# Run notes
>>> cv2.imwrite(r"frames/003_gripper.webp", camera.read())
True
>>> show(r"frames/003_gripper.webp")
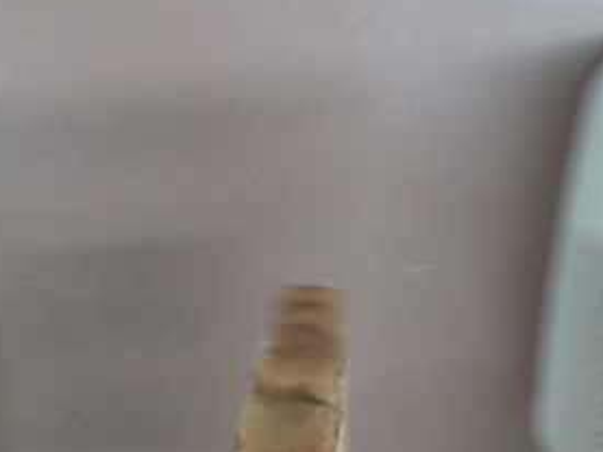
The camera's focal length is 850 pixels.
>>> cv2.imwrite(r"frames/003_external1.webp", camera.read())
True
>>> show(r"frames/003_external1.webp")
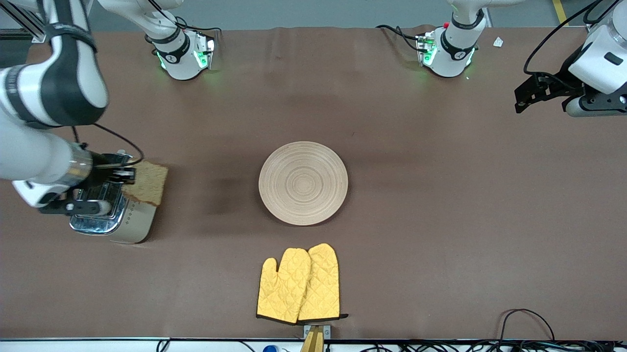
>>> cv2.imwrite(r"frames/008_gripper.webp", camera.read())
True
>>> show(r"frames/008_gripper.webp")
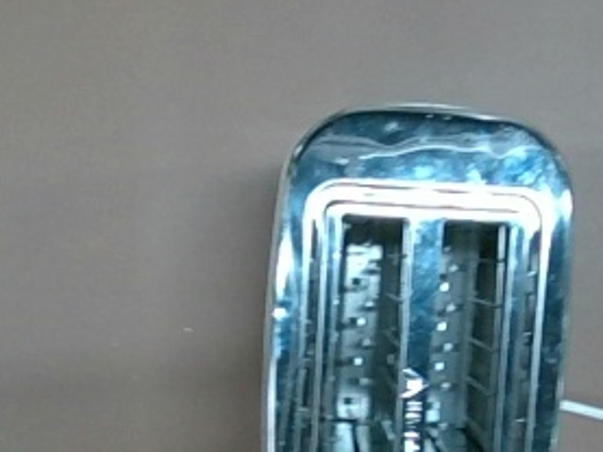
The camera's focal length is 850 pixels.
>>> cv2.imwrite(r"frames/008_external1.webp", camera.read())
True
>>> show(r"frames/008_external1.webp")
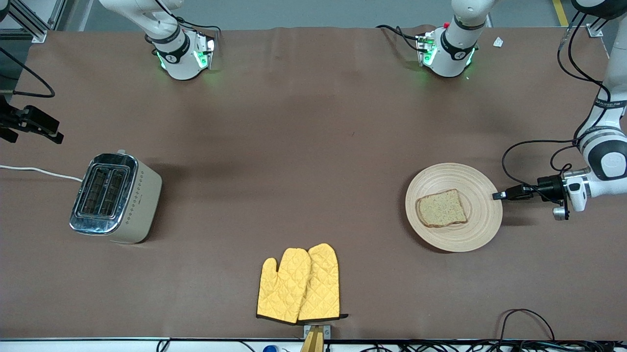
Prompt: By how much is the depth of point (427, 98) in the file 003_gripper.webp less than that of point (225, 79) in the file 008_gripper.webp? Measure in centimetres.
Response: 17.7 centimetres

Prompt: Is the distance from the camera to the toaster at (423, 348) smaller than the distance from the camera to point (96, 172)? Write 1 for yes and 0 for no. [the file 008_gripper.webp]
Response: 1

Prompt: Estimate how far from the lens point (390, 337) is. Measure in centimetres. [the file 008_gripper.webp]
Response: 49.6 centimetres

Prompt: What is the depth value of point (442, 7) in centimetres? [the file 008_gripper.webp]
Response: 61.7 centimetres

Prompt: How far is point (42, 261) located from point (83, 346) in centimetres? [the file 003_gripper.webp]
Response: 5.4 centimetres

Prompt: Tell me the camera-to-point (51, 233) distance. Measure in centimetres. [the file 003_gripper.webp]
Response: 47.6 centimetres

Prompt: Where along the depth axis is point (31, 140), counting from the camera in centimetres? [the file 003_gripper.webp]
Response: 46.7 centimetres

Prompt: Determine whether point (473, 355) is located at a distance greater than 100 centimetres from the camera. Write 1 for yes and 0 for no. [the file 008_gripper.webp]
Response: 0

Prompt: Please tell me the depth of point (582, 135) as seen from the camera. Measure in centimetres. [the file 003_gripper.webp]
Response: 43.9 centimetres

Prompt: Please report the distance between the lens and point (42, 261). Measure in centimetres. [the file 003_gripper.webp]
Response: 48.0 centimetres

